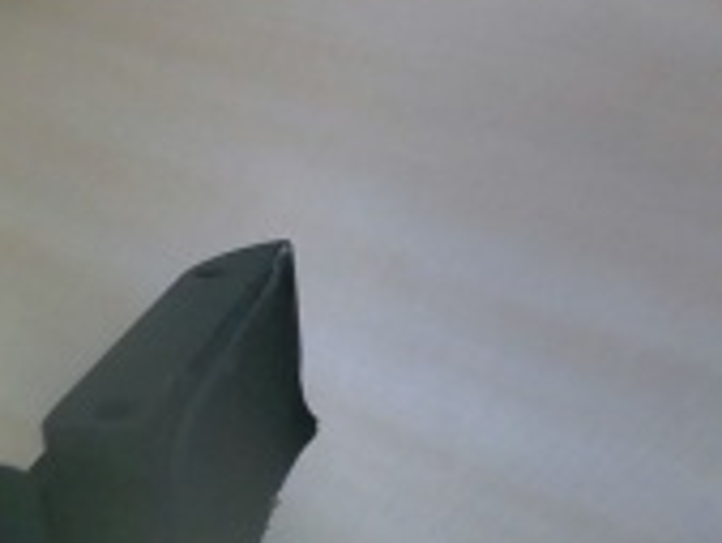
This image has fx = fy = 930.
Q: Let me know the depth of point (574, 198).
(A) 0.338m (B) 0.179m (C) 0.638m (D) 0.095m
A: B
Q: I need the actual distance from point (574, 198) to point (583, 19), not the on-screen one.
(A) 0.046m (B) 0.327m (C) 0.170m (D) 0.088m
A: A
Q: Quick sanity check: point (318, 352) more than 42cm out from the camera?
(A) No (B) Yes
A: A
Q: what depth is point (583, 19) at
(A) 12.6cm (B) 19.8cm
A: B
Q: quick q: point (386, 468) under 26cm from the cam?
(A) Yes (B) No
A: A
